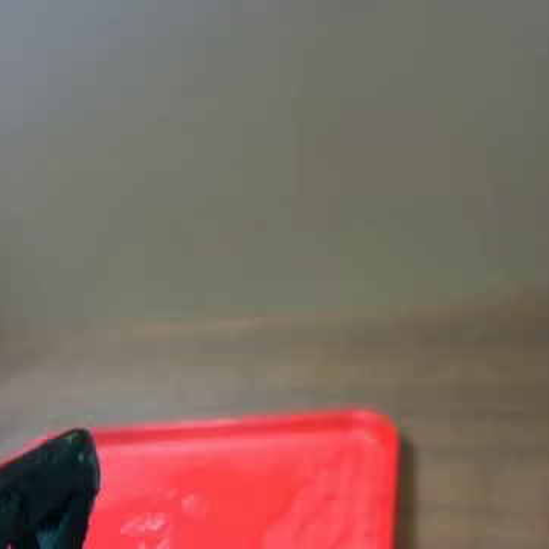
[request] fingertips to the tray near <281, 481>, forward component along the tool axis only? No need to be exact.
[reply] 23 cm
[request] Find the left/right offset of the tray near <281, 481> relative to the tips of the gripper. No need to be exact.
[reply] Left 5 cm
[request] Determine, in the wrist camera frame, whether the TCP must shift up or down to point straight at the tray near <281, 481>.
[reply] Down
